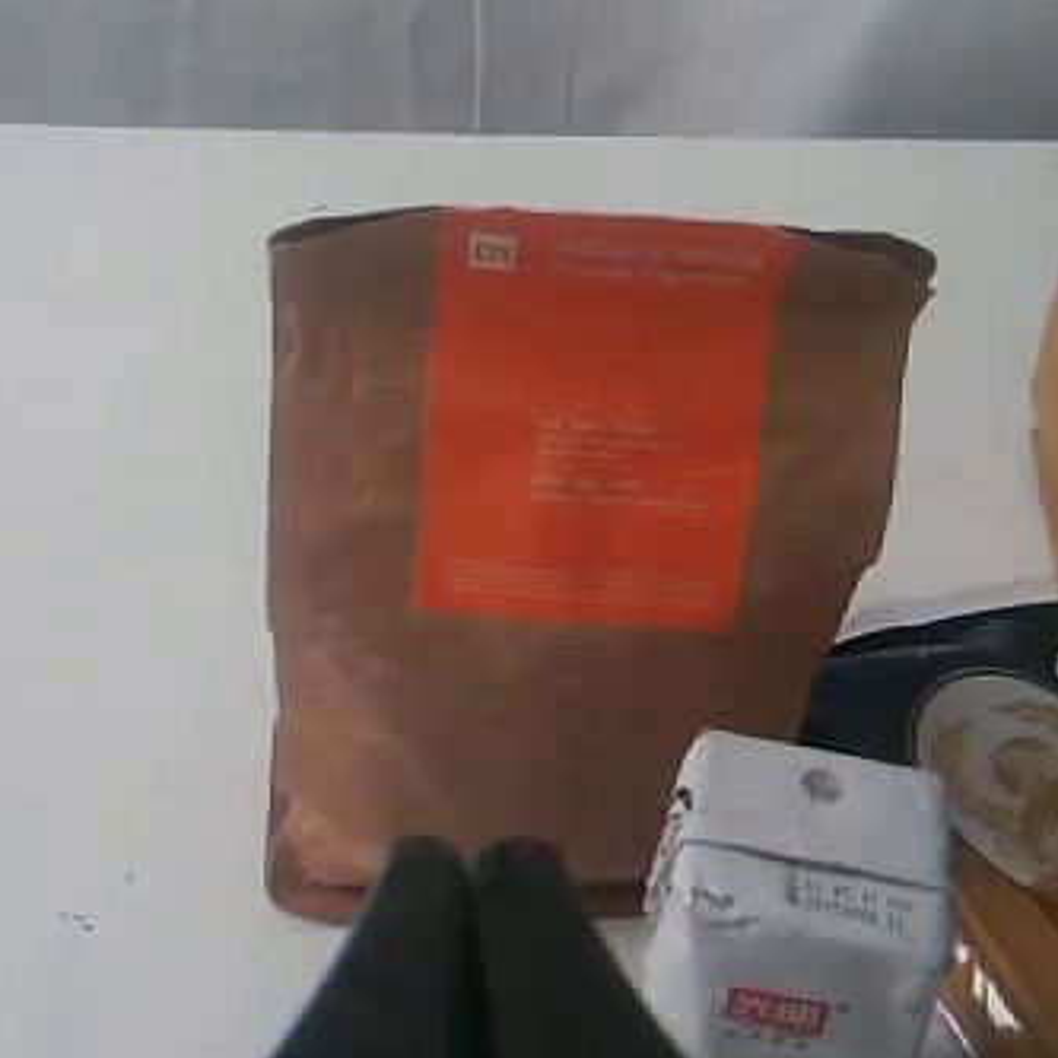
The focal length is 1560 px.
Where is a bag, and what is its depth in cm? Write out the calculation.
Position in the image: (586, 449)
Edge pixels: (272, 561), (859, 572)
Span in the image = √((859 − 272)² + (572 − 561)²) = 587 px
True span ≈ 11.8 cm
Depth = focal length × true span ÷ span in the image = 1560 × 11.8 ÷ 587 = 31.4 cm
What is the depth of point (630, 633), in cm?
31.6
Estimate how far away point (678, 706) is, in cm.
32.8
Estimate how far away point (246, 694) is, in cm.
42.6
